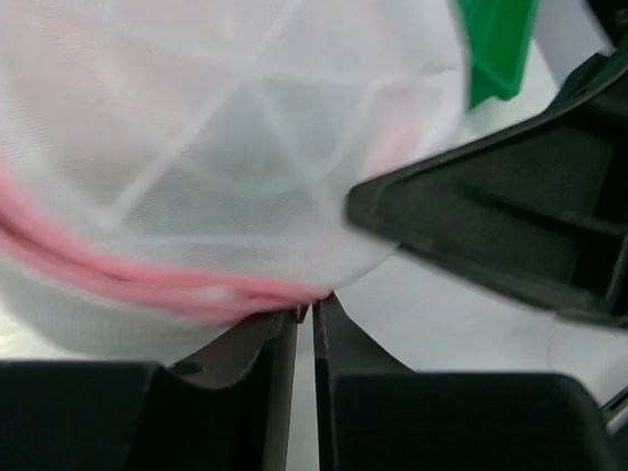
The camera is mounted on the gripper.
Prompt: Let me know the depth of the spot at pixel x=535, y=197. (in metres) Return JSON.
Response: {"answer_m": 0.134}

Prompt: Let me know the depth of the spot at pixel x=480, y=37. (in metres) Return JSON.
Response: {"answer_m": 0.498}

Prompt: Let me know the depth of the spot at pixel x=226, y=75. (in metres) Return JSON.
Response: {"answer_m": 0.166}

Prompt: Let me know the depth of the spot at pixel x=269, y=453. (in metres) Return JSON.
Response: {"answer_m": 0.065}

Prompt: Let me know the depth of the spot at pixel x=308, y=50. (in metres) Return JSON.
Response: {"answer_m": 0.168}

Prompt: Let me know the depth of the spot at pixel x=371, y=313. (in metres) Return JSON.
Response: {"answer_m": 0.304}

